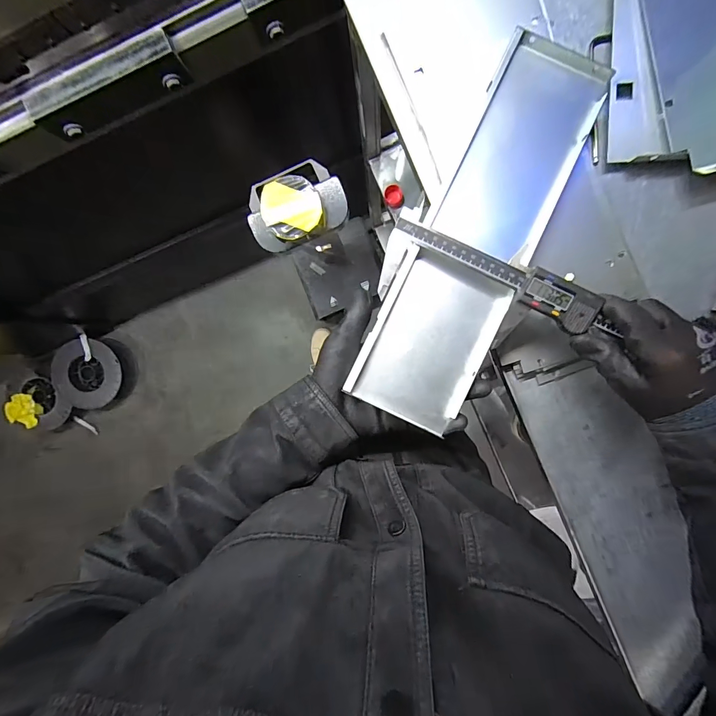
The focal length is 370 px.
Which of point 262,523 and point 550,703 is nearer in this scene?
point 550,703

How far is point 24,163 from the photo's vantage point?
540 mm

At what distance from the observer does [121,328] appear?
1488 millimetres

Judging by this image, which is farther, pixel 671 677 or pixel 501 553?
pixel 671 677

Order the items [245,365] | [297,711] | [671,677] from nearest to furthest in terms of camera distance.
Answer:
[297,711], [671,677], [245,365]

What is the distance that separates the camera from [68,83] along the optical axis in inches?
17.94

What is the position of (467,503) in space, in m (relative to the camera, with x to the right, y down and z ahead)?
(0.102, 0.135, 0.345)

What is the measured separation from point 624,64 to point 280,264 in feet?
3.970

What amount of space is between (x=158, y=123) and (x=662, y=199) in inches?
59.12

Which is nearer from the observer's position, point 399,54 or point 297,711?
point 297,711

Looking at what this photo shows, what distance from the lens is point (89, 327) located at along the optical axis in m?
1.405

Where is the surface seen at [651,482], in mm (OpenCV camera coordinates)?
(345, 147, 436)

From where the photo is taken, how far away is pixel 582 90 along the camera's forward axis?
37.9 centimetres

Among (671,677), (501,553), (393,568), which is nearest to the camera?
(393,568)

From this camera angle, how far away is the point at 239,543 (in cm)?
25.8

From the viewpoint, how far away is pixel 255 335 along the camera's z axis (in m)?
1.437

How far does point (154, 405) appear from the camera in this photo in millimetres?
1607

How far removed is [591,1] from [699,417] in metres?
0.430

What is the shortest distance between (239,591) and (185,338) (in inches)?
55.36

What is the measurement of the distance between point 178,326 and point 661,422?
1.509m

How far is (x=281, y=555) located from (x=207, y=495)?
12.2 cm

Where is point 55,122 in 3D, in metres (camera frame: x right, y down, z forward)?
(-0.390, -0.304, 0.479)

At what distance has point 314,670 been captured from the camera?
18.8 cm
